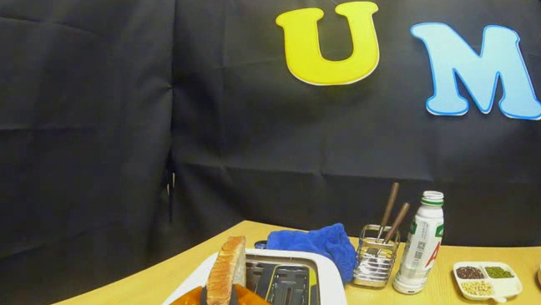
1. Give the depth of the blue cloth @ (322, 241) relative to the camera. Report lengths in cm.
50.0
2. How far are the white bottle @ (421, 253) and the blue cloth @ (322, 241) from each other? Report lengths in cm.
19.8
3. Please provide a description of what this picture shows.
A slice of bread is held above a white toaster on a wooden table, alongside a blue cloth, a metal basket containing utensils, a white bottle and a divided dish, with a black backdrop bearing a yellow letter U and a light blue letter M behind them.
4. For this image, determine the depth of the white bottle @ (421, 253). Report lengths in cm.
37.3
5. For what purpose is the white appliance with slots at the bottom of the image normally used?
Toasting bread.
